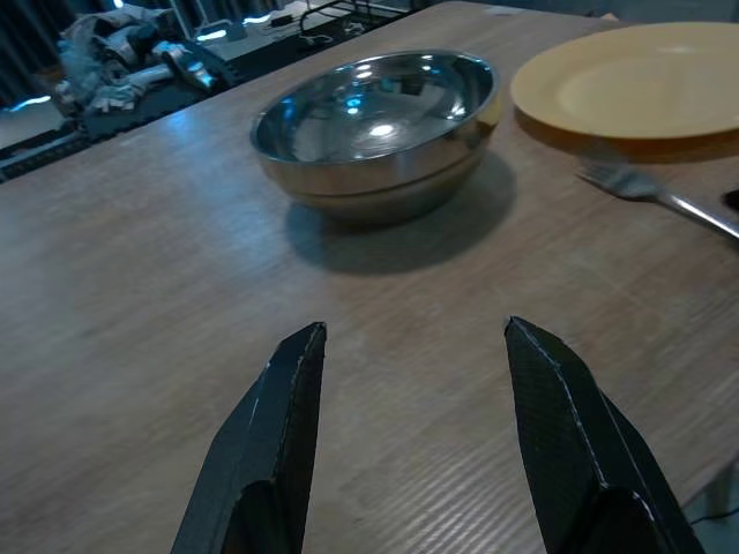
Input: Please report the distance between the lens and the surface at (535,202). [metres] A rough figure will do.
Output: The camera is separated from the surface at (535,202) by 0.30 meters.
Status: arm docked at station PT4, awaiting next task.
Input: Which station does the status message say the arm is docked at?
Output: PT4
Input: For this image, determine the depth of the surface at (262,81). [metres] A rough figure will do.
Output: The distance from the camera to the surface at (262,81) comes out to 0.64 meters.
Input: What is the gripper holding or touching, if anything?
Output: The gripper is open and isn't holding anything.
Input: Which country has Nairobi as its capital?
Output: Kenya
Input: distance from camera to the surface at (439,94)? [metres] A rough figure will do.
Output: Measured from the camera, the surface at (439,94) is 0.34 meters away.
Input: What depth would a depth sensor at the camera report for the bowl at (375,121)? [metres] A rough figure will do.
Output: As far as I can tell, the bowl at (375,121) is 0.35 meters from the camera.
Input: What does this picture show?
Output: A wooden-looking table with a shiny metal bowl, a yellow plate and a fork on it, seen past two dark gripper fingers.
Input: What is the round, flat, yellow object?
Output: A plate
